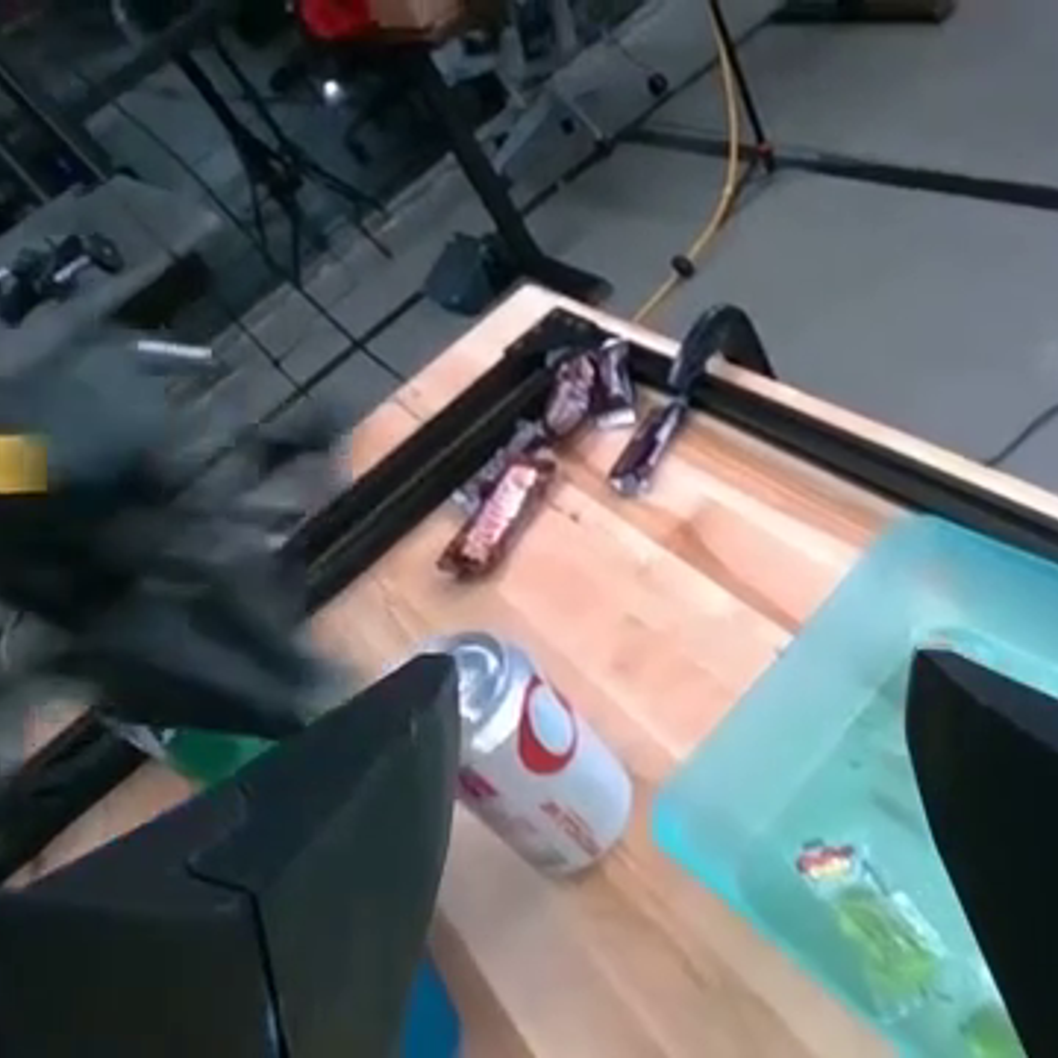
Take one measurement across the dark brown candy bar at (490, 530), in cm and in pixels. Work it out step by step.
True size: about 10.7 cm
Edge pixels: (456, 576), (546, 456)
Size in the image = sqrt((546 - 456)^2 + (576 - 456)^2) = 150 px
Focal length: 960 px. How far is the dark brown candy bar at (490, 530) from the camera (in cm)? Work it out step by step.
Depth = focal length * true size / size in the image = 960 * 10.7 / 150 = 68.5 cm
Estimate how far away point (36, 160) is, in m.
2.80
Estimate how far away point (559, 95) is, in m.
3.37
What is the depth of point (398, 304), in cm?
323.2
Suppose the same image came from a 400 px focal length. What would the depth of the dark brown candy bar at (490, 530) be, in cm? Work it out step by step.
Depth = focal length * true size / size in the image = 400 * 10.7 / 150 = 28.5 cm
